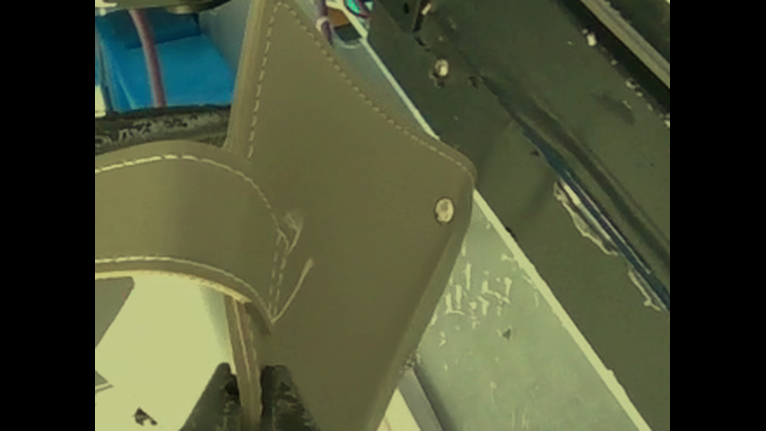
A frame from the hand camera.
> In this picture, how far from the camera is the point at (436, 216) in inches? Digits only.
7.2
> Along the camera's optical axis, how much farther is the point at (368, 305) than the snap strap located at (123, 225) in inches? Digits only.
2.1
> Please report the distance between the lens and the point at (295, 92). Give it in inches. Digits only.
5.7
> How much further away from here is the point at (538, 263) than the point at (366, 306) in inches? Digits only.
9.2
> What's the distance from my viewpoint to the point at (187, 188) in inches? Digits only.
4.5
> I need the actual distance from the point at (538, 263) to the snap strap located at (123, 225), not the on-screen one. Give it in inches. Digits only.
12.3
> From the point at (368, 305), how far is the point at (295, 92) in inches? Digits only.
2.0
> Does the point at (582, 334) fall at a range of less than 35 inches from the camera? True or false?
true
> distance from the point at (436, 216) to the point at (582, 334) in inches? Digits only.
8.9
